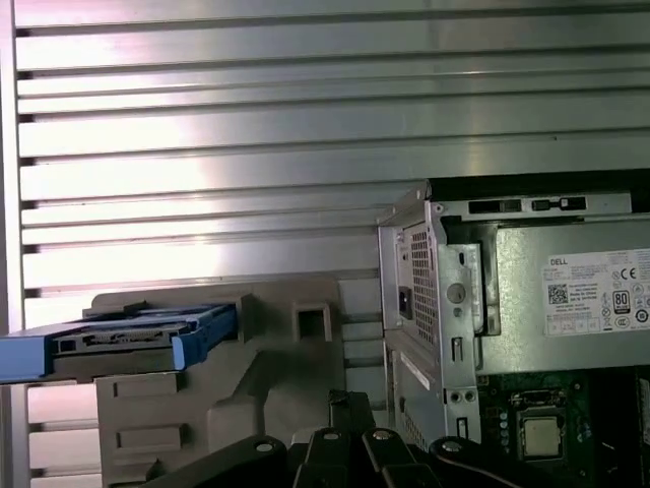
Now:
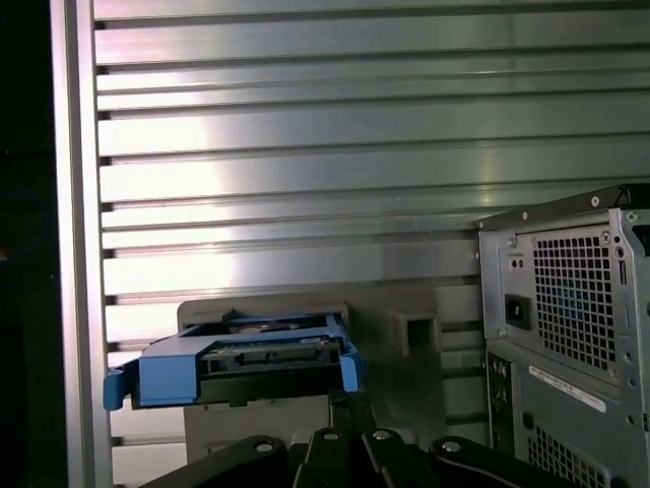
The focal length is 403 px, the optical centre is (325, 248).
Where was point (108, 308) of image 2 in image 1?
[27, 300]
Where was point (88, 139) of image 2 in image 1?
[9, 141]
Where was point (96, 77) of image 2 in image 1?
[17, 82]
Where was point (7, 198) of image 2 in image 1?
out of view
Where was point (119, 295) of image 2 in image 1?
[39, 288]
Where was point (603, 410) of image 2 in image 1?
[428, 388]
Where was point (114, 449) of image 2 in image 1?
[31, 435]
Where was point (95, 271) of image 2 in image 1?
[15, 266]
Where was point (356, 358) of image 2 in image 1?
[188, 339]
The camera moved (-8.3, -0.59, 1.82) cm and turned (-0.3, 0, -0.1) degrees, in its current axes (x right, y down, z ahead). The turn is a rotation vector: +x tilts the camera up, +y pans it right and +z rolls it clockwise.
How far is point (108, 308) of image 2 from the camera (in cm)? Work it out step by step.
Same point in image 1: (27, 300)
Lens distortion: small
With the camera's turn undone = (27, 300) rotated by (0.3, 0, 0.1) degrees = (27, 297)
Shift in x = 27 - 108 = -81 px
Pixels from centre = 27 - 325 = -298 px
Depth = (focal length * move right - pixels from centre * move ahead) / shift = (403 * (-8.3) - (-298) * 1.82) / (-81) = (-3344.9 - (-542.36)) / (-81) = -2802.54 / (-81) = 34.6 cm
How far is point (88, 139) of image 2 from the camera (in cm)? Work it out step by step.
Same point in image 1: (9, 141)
Lens distortion: small
With the camera's turn undone = (9, 141) rotated by (0.3, 0, 0.1) degrees = (9, 138)
Shift in x = 9 - 88 = -79 px
Pixels from centre = 9 - 325 = -316 px
Depth = (focal length * move right - pixels from centre * move ahead) / shift = (403 * (-8.3) - (-316) * 1.82) / (-79) = (-3344.9 - (-575.12)) / (-79) = -2769.78 / (-79) = 35.1 cm
